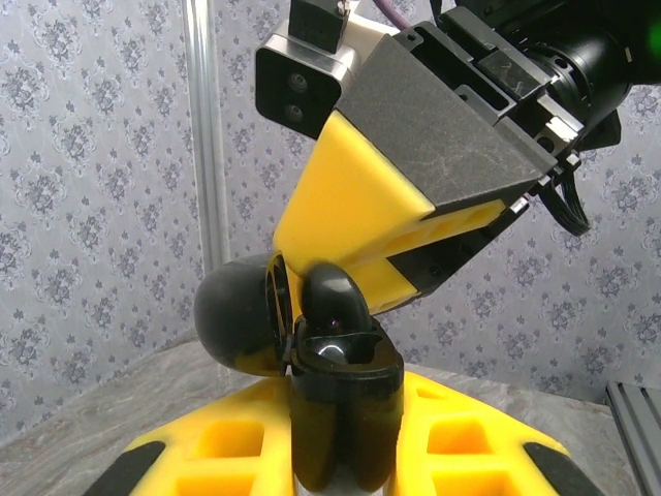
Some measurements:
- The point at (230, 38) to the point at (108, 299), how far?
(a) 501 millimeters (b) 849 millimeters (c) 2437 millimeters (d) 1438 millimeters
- a
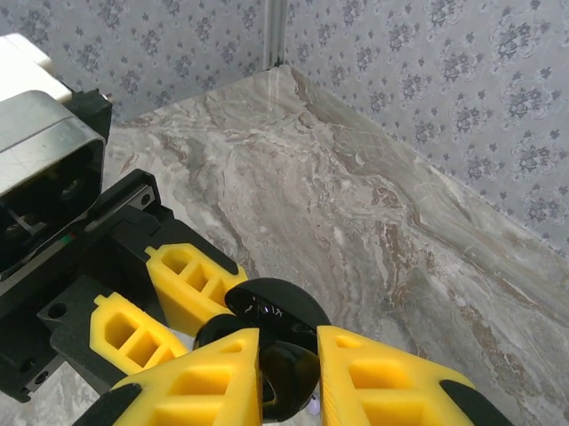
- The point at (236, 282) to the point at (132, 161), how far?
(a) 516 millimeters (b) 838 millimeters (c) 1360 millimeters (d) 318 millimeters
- a
